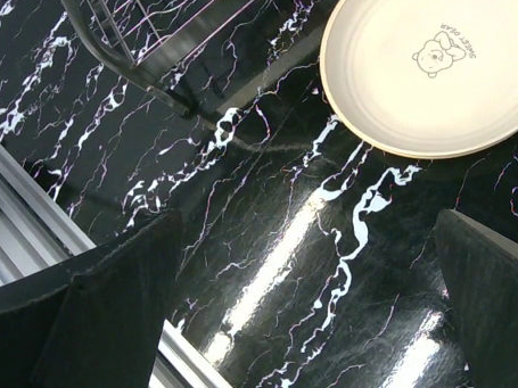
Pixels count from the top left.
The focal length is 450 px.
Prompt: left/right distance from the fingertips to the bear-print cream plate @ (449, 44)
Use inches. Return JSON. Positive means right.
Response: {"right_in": 4.6}

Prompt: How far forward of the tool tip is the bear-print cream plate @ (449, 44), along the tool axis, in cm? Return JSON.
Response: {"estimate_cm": 23.6}

